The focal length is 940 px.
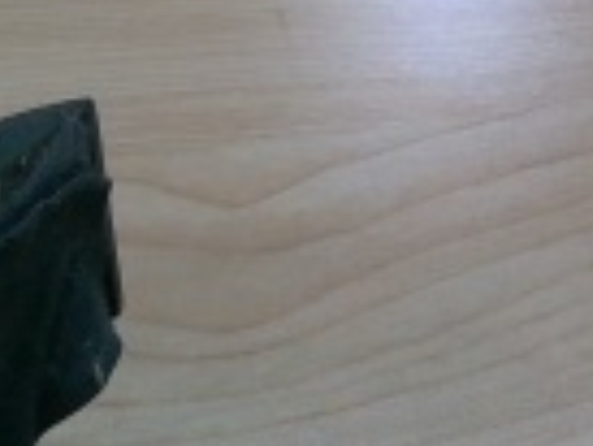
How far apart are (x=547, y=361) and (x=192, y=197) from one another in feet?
0.215

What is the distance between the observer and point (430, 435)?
0.445 ft

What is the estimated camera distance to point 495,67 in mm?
188

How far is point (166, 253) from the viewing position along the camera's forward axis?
15.9cm

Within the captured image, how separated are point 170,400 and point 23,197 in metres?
0.068

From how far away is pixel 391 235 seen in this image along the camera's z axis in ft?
0.524

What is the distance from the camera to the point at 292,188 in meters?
0.167

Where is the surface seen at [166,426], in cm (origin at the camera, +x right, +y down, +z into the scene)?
(-1.7, 2.7, 13.9)

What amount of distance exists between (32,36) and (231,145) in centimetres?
5.1

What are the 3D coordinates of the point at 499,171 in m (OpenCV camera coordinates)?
(0.037, -0.009, 0.168)

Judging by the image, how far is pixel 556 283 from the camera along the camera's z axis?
15.1cm

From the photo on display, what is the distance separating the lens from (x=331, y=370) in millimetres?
143

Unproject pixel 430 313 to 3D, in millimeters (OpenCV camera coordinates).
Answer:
(21, 14, 149)

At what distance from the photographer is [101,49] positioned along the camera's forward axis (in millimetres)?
192

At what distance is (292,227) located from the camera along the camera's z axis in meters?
0.161

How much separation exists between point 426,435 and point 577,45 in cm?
9.7
